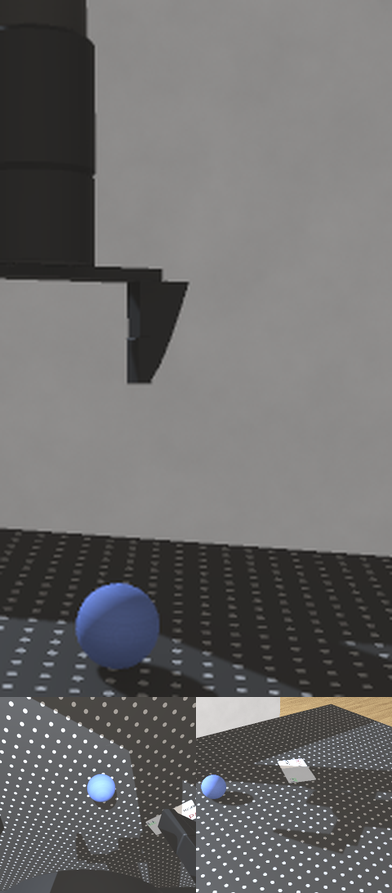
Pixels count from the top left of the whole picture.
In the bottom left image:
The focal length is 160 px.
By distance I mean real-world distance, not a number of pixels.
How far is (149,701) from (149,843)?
0.917 feet

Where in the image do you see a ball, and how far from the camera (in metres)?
(101, 788), 0.206 metres

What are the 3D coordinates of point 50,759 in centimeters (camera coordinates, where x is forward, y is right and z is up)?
(21.1, -6.5, 4.9)

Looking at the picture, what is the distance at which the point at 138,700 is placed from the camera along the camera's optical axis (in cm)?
18.1

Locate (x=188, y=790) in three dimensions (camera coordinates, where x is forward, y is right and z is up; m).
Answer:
(0.272, 0.146, 0.007)

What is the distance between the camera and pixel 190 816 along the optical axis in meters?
0.311

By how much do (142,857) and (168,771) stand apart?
24.2cm

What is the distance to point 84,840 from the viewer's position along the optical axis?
1.082 feet

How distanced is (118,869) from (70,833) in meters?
0.199

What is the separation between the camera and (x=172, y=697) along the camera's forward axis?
0.184 meters

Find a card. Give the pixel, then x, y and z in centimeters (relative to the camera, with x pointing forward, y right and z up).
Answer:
[181,809], at (29.7, 14.8, -2.6)

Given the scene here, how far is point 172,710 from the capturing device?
193 mm

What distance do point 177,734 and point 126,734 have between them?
0.065 m

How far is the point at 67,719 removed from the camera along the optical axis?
0.184m

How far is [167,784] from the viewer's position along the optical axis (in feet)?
0.854

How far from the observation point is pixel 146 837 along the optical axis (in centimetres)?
34.3
